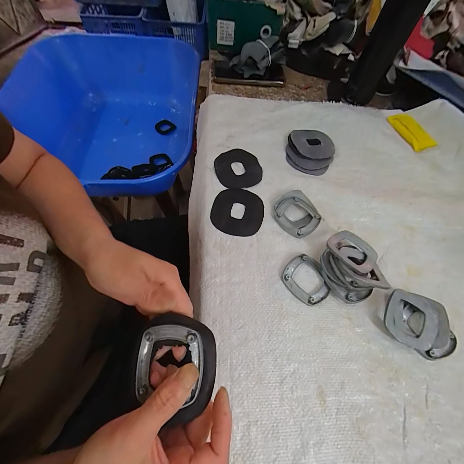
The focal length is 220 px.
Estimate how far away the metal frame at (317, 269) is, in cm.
28.7
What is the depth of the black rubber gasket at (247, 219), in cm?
33.0
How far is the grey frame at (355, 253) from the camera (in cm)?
29.1
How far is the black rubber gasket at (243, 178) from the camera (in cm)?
36.8
